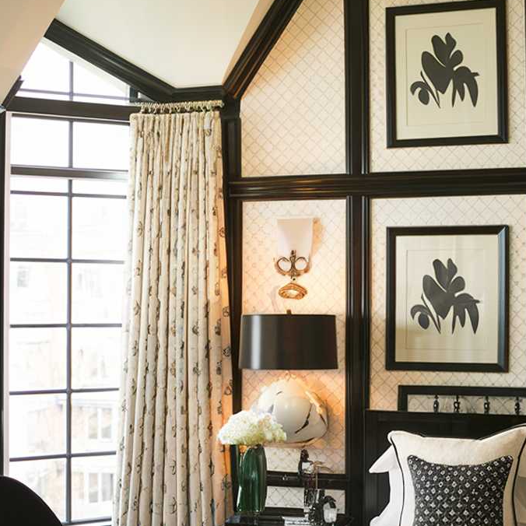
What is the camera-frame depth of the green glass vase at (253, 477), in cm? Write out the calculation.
Edges: (253, 446), (250, 516)
True span across the line of sight: about 33.4 cm
Span in the image = sqrt((253 - 250)^2 + (516 - 446)^2) = 70 px
Focal length: about 1020 px
Depth = focal length * true span / span in the image = 1020 * 33.4 / 70 = 486.7 cm
